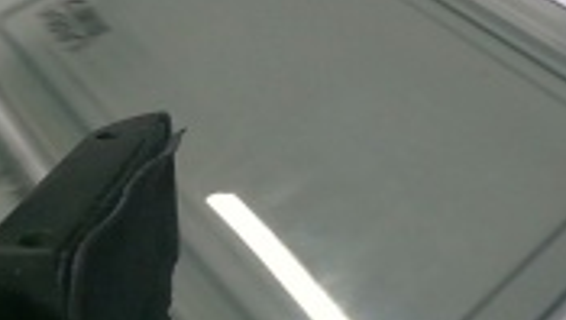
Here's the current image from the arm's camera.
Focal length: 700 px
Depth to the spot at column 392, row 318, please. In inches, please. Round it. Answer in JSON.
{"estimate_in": 7}
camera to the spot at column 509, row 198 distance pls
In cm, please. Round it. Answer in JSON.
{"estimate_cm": 18}
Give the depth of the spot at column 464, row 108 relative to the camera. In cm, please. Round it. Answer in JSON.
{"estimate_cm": 20}
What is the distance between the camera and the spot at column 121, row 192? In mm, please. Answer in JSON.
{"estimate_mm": 80}
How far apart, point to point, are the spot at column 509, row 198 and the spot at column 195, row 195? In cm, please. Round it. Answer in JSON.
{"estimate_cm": 9}
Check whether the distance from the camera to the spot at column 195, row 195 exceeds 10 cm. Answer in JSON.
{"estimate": true}
